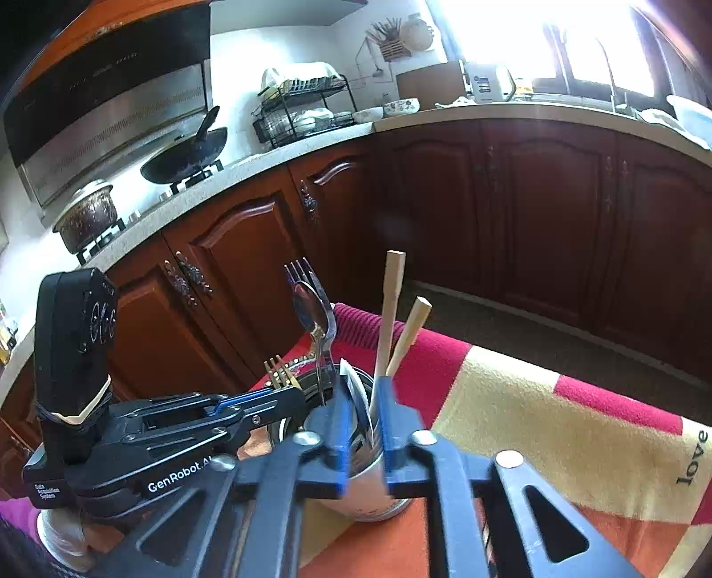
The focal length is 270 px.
* **nearest to cam (the spot at <151, 437>|the spot at <275, 131>):** The spot at <151, 437>.
* **nearest to cam (the spot at <432, 276>|the spot at <440, 361>):** The spot at <440, 361>.
* **nearest to cam (the spot at <266, 416>|the spot at <513, 317>):** The spot at <266, 416>.
* **lens-to-spot at <424, 531> distance:** 17.9 cm.
* **real distance the spot at <440, 361> to the spot at <424, 531>:** 16.8 cm.
